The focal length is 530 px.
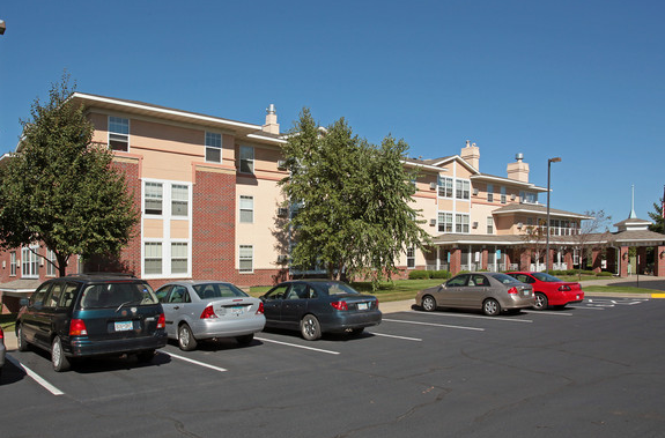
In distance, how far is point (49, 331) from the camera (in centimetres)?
938

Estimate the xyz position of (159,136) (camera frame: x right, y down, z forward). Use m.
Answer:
(-8.59, -4.07, 25.90)

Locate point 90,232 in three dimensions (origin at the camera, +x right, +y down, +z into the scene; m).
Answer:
(-7.92, 0.45, 17.03)

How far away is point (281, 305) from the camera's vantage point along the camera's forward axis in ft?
44.0

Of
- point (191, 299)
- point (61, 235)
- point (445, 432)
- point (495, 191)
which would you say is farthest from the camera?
point (495, 191)

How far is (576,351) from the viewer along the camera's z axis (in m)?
11.1

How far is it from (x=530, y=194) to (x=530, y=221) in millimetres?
5927

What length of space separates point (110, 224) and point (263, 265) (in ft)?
44.9

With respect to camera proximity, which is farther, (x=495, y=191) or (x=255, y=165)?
(x=495, y=191)

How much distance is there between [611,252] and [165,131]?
41.9 metres

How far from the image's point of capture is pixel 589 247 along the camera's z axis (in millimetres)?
46116

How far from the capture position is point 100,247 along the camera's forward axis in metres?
17.8

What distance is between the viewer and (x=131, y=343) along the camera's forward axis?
908 cm

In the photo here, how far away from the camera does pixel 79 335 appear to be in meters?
8.63

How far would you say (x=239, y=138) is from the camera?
29.8 meters

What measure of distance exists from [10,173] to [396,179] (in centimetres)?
1638

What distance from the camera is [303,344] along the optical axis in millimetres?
12116

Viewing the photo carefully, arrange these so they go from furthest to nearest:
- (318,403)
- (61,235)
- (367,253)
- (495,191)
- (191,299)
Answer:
(495,191)
(367,253)
(61,235)
(191,299)
(318,403)

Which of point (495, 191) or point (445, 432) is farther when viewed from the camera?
point (495, 191)

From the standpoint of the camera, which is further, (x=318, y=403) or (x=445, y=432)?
(x=318, y=403)

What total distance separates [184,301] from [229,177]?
17.1 m

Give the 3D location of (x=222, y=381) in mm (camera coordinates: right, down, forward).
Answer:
(-1800, 2670, 8542)

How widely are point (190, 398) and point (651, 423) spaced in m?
5.92
